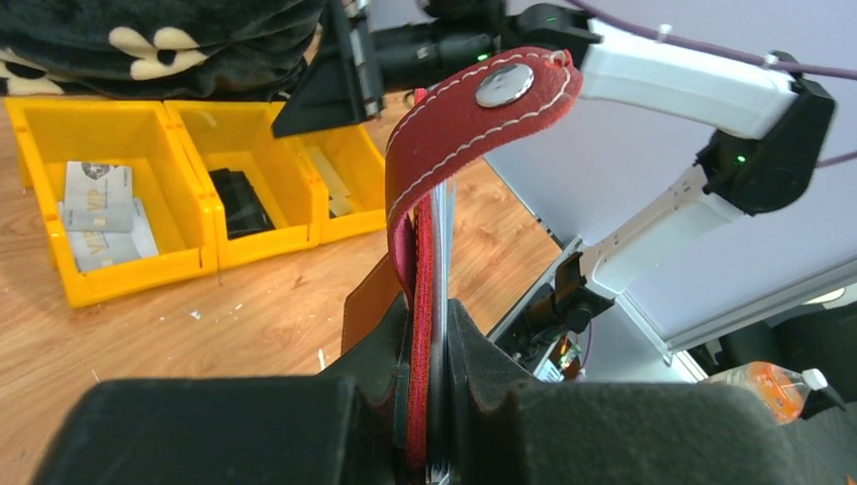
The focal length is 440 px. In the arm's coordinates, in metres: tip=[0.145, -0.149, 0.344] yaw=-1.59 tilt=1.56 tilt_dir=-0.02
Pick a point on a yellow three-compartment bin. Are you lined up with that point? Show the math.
Yellow three-compartment bin: pixel (177, 138)
Where the gripper would land if lowered straight down: (234, 477)
Offset right in the picture ≈ -0.154 m
Offset up in the picture ≈ 0.272 m
Picture right, in the arm's axes = (cos(yaw), sin(yaw)) = (cos(-1.59), sin(-1.59)) = (-0.019, -1.000)
Picture up, in the arm's axes = (-sin(yaw), cos(yaw)) = (1.000, -0.019)
Move = offset right × picture right + offset up × picture up = -0.154 × (-0.019, -1.000) + 0.272 × (1.000, -0.019) = (0.275, 0.149) m
New position = tip + move = (0.145, -0.149) + (0.275, 0.149) = (0.420, 0.000) m
Length of the move = √(0.275² + 0.149²) = 0.313 m
Lined up (within 0.02 m)? 0.313 ≥ 0.02, so no
